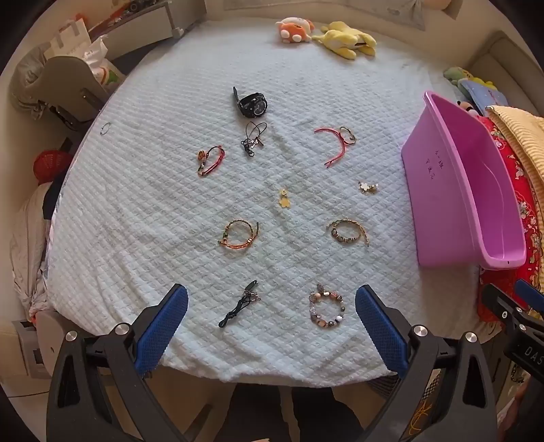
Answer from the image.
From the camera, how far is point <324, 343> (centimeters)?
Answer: Around 30.9 cm
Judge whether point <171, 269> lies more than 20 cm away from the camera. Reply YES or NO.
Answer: YES
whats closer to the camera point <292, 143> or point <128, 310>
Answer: Point <128, 310>
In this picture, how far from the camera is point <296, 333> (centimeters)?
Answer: Around 31.8 cm
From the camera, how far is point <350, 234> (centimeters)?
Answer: Around 36.9 cm
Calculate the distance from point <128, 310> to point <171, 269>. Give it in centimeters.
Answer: Around 13.5 cm
